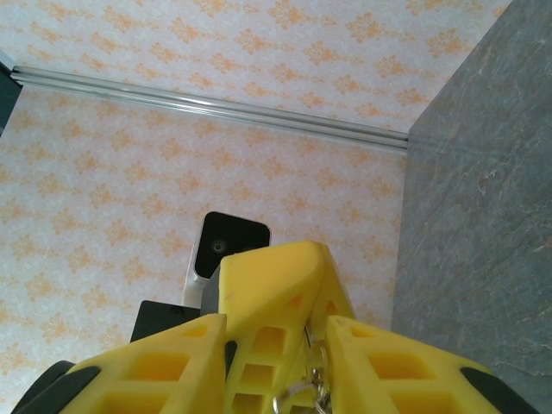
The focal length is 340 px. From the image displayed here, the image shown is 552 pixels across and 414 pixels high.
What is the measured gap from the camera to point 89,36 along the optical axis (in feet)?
2.16

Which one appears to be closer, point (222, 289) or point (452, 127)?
point (222, 289)

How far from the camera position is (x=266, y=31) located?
0.56 metres

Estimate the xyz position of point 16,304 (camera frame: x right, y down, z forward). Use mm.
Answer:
(-542, 208, 689)

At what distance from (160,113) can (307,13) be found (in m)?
0.45

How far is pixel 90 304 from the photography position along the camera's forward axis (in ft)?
2.26

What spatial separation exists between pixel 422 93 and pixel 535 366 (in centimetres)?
49.5

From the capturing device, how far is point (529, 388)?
0.902 ft

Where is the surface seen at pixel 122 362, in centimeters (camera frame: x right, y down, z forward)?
(-3.1, 3.1, 6.6)

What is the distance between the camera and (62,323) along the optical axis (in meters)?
0.68

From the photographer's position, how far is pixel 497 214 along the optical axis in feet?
1.18

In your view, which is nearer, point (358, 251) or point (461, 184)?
point (461, 184)

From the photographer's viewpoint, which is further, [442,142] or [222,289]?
[442,142]

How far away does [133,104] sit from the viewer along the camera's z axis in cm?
81.3

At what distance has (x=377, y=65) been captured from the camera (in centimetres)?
58.6

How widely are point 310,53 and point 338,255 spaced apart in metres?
0.40

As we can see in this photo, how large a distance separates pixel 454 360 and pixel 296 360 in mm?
51

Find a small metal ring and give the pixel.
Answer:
[304, 392]
